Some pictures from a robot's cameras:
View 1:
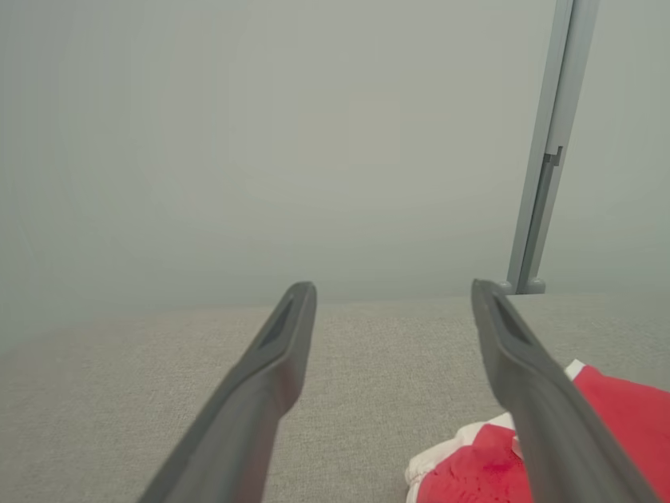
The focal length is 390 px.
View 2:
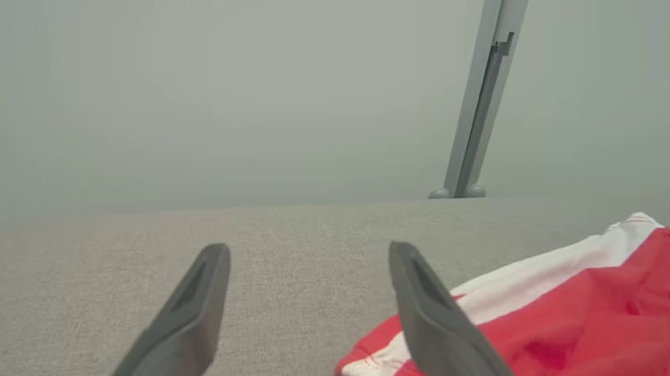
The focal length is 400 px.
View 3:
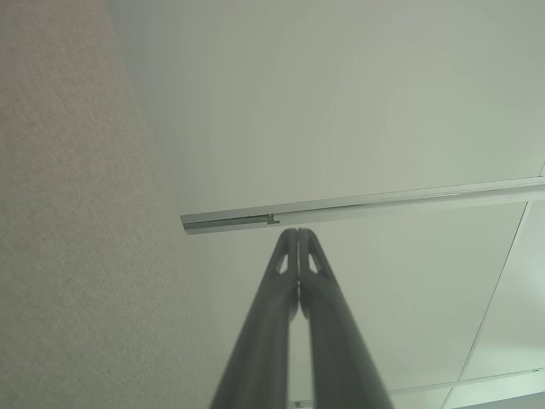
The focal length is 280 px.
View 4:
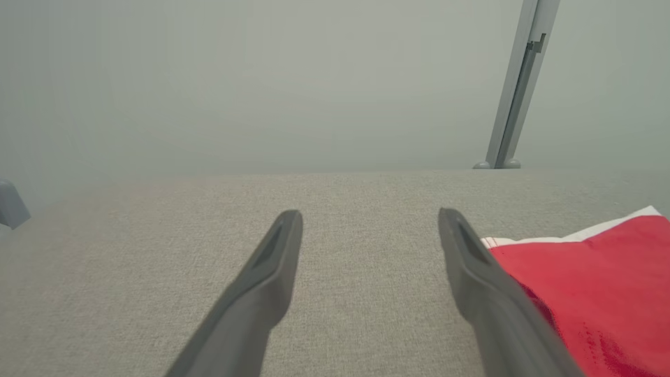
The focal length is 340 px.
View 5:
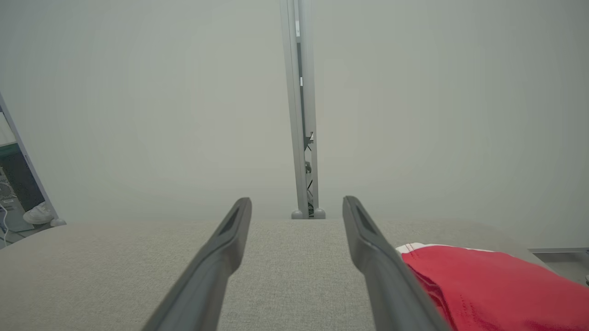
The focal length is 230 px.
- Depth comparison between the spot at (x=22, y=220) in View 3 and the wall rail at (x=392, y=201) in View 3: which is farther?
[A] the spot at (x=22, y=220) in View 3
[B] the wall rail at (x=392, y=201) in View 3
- [B]
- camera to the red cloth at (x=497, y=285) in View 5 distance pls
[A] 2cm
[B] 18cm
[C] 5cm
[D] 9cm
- [B]
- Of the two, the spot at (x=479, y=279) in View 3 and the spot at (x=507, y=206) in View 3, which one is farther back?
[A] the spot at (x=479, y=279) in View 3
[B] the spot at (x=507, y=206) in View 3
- [A]
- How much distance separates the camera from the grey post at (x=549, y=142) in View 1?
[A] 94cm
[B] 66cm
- [B]
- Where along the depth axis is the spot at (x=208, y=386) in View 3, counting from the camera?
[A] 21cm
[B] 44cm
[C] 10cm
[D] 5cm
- [B]
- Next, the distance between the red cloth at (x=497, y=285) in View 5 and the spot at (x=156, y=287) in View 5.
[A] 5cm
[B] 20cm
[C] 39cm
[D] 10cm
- [C]
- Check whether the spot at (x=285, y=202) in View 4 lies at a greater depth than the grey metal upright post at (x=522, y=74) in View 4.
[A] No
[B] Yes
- [A]
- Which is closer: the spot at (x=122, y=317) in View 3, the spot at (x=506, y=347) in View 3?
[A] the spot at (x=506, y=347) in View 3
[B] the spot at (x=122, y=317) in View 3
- [B]
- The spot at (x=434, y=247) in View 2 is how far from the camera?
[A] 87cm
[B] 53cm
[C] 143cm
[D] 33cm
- [D]
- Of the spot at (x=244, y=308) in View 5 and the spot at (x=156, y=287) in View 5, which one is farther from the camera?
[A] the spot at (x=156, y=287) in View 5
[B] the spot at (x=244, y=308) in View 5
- [A]
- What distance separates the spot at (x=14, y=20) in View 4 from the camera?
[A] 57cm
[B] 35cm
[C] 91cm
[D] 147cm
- [A]
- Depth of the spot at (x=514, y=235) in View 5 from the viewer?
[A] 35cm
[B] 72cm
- [B]
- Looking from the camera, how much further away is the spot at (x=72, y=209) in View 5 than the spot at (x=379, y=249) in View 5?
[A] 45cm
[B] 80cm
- [B]
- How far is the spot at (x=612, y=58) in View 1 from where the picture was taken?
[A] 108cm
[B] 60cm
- [B]
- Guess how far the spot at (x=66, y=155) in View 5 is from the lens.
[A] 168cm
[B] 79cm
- [B]
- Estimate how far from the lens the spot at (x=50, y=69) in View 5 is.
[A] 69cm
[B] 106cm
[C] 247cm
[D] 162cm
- [A]
